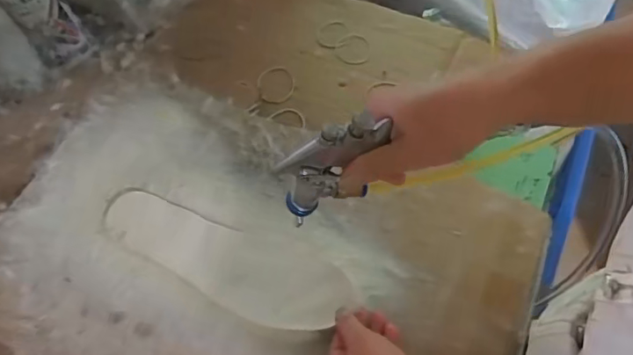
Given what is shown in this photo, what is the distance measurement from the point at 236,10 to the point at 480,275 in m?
0.517

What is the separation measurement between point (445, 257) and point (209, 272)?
0.255m

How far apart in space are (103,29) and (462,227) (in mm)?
588

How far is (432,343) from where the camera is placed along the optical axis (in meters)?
0.506

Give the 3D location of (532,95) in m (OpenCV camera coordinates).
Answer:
(0.136, -0.052, 0.317)

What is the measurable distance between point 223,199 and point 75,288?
178mm

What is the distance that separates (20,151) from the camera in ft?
2.160

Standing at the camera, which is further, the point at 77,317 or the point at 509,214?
the point at 509,214

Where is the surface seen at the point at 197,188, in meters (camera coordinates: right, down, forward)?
(-0.136, 0.013, 0.575)

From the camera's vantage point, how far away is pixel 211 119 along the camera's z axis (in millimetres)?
621

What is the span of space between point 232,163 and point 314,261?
15.7 cm

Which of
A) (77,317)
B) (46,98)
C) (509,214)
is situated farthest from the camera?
(46,98)

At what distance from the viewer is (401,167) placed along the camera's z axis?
1.148 feet

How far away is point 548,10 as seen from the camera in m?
0.736

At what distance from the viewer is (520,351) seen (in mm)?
514

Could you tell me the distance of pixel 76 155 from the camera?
0.596m

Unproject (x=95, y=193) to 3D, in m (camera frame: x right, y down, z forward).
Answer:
(-0.251, 0.018, 0.571)

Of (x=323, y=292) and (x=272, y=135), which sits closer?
(x=323, y=292)

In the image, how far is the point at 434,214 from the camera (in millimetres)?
570

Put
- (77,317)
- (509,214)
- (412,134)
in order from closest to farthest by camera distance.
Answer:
(412,134)
(77,317)
(509,214)

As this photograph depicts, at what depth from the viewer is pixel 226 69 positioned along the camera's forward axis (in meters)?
0.693

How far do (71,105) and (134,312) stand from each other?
0.334 m

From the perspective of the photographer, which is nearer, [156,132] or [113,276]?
[113,276]
